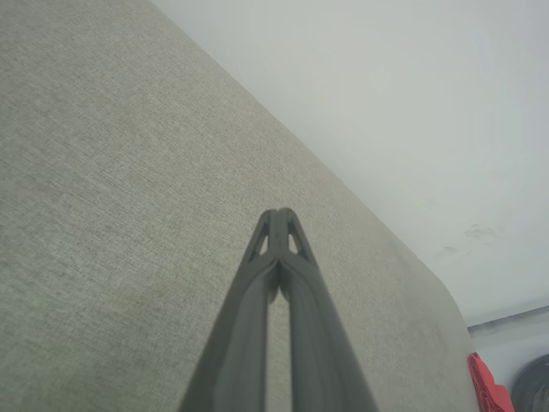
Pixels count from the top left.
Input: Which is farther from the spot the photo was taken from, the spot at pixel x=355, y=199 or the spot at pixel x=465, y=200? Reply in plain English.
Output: Probably the spot at pixel x=465, y=200.
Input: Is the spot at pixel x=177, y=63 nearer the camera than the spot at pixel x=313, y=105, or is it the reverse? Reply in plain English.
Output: The spot at pixel x=177, y=63 is the nearer one.
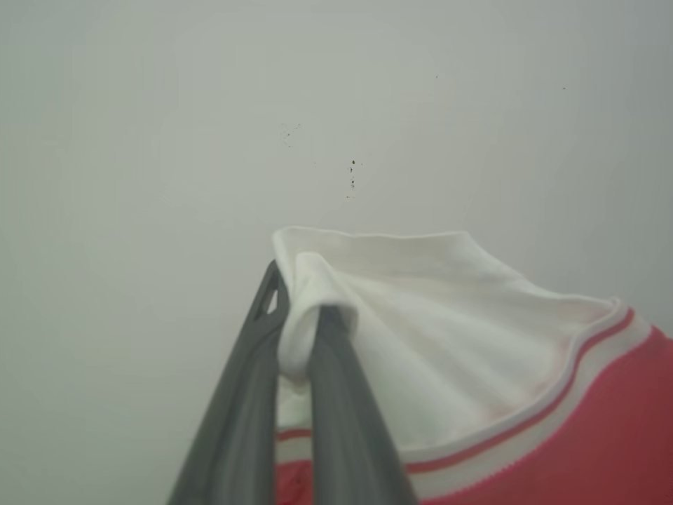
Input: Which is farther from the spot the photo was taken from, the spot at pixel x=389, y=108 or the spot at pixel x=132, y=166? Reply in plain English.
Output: Probably the spot at pixel x=389, y=108.
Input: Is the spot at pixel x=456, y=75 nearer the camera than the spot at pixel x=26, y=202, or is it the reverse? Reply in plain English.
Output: The spot at pixel x=26, y=202 is the nearer one.
